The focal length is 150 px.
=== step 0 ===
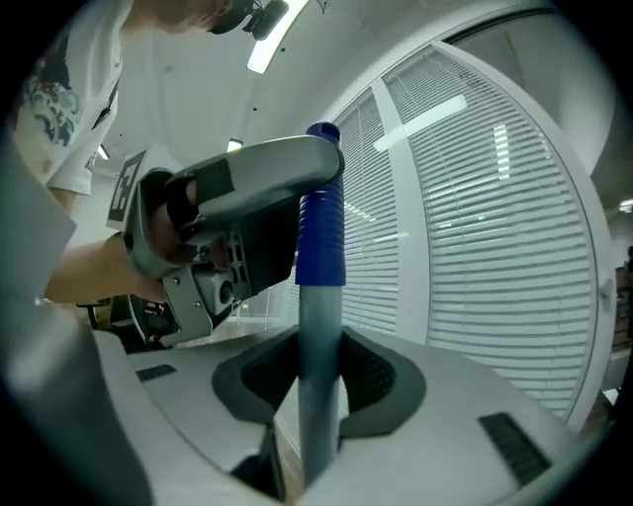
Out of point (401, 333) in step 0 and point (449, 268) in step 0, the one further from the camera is point (401, 333) in step 0.
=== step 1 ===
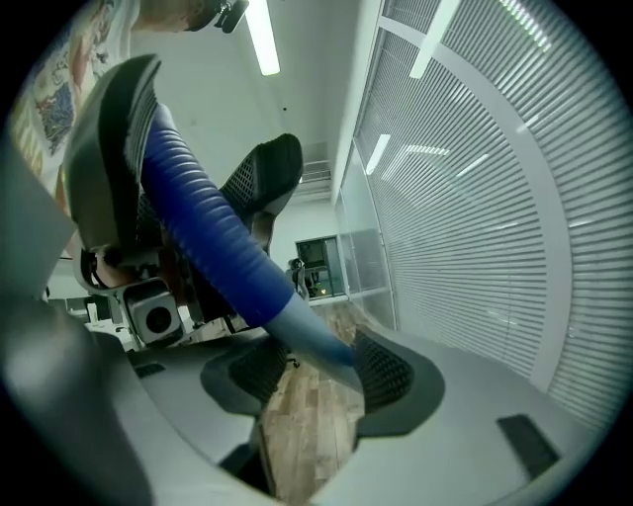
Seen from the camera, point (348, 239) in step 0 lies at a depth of 63.9 cm.
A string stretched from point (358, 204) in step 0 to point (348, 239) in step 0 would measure 16.3 cm.
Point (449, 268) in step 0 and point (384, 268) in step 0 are 19.9 cm apart.
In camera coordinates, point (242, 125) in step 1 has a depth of 202.2 cm.
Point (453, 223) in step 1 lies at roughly 56.9 cm from the camera.
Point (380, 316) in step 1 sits 178.2 cm from the camera.
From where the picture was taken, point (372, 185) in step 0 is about 57.1 cm away.
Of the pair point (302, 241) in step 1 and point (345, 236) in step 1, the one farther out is point (302, 241) in step 1.
